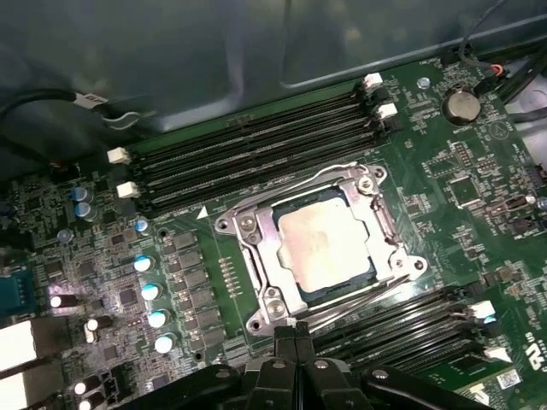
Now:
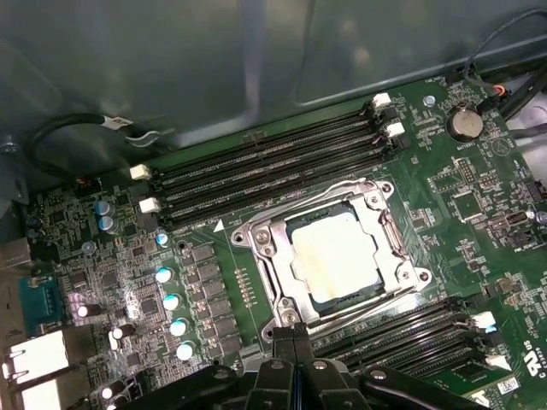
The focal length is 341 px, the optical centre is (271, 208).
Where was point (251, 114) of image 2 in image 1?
[236, 96]
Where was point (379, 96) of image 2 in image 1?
[371, 76]
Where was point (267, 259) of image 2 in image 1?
[252, 246]
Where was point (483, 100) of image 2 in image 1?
[480, 82]
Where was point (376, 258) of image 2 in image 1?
[368, 245]
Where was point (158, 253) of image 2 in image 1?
[138, 241]
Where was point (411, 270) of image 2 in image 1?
[405, 258]
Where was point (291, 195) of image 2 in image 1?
[279, 180]
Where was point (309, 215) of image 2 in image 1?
[298, 201]
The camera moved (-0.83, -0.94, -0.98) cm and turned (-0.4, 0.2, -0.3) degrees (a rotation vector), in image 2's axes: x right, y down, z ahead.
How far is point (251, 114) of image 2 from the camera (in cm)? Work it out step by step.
Same point in image 1: (236, 96)
Lens distortion: small
Corrected for the turn = (236, 96) rotated by (0.4, -0.2, 0.3) degrees = (235, 93)
Shift in y = 93 - 114 = -21 px
Pixels from centre = 93 - 208 = -115 px
Depth = (focal length * move down - pixels from centre * move ahead) / shift = (341 * (-0.94) - (-115) * (-0.98)) / (-21) = (-320.54 - 112.7) / (-21) = -433.24 / (-21) = 20.6 cm
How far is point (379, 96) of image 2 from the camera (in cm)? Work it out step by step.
Same point in image 1: (371, 76)
Lens distortion: small
Corrected for the turn = (371, 76) rotated by (0.4, -0.2, 0.3) degrees = (371, 74)
Shift in y = 74 - 96 = -22 px
Pixels from centre = 74 - 208 = -134 px
Depth = (focal length * move down - pixels from centre * move ahead) / shift = (341 * (-0.94) - (-134) * (-0.98)) / (-22) = (-320.54 - 131.32) / (-22) = -451.86 / (-22) = 20.5 cm
